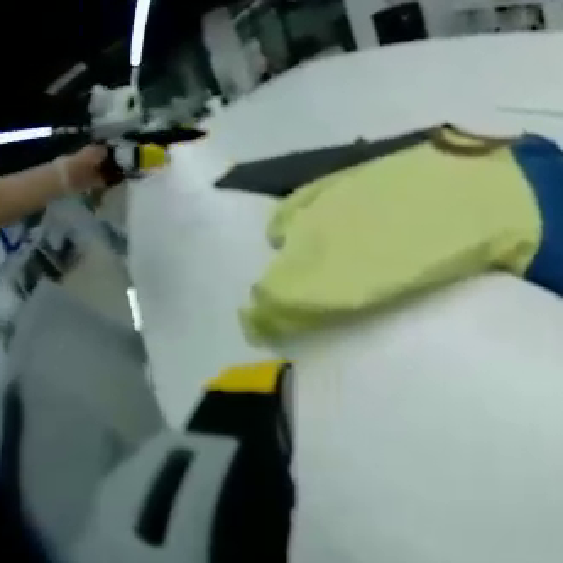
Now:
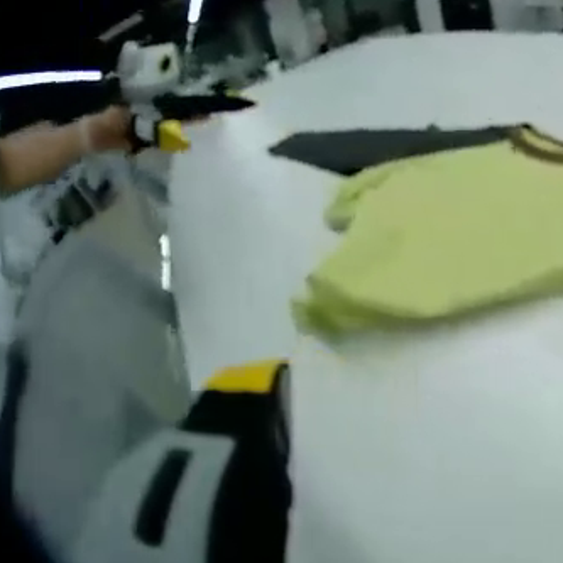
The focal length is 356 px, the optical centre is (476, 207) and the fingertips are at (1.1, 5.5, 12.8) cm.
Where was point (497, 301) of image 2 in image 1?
[415, 288]
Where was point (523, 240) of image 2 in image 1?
[438, 230]
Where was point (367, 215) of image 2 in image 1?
[301, 227]
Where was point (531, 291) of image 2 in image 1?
[447, 275]
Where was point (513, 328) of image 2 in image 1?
[434, 312]
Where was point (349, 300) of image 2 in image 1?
[283, 302]
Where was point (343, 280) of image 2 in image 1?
[279, 288]
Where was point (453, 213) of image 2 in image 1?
[377, 215]
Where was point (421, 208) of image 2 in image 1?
[349, 215]
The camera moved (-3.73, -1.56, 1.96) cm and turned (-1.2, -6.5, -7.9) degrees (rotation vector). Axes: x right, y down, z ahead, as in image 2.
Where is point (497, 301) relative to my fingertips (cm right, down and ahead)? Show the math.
Same point in image 1: (415, 288)
Lens distortion: small
With the camera's turn undone = (415, 288) rotated by (1.2, 6.5, 7.9) degrees = (446, 273)
Parallax in x = 446 - 497 = -51 px
Pixels from centre = 446 - 476 = -30 px
Depth = (focal length * move right - pixels from centre * move ahead) / parallax = (356 * (-3.73) - (-30) * 1.96) / (-51) = (-1327.88 - (-58.8)) / (-51) = -1269.08 / (-51) = 24.9 cm
Right of the camera ≈ 1.5 cm
Down from the camera ≈ 6.8 cm
From the fingertips = (right, down, depth) - fingertips = (1.5, 6.8, 24.9) - (1.1, 5.5, 12.8) = (0.4, 1.3, 12.1) cm
Is that point where the fingertips would close? no
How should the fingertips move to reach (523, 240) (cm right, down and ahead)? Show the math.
Same point in image 1: (438, 230)
Lens distortion: small
With the camera's turn undone = (438, 230) rotated by (1.2, 6.5, 7.9) degrees = (476, 220)
Parallax in x = 476 - 523 = -47 px
Pixels from centre = 476 - 476 = 0 px
Depth = (focal length * move right - pixels from centre * move ahead) / parallax = (356 * (-3.73) - 0 * 1.96) / (-47) = (-1327.88 - 0) / (-47) = -1327.88 / (-47) = 28.3 cm
Right of the camera = (x - centre x) * depth / focal length = (523 - 476) * 28.3 / 356 = 3.7 cm
Down from the camera = (y - centre y) * depth / focal length = (240 - 207) * 28.3 / 356 = 2.6 cm
From the fingertips = (right, down, depth) - fingertips = (3.7, 2.6, 28.3) - (1.1, 5.5, 12.8) = (2.6, -2.9, 15.5) cm
Is that point where the fingertips would close? no
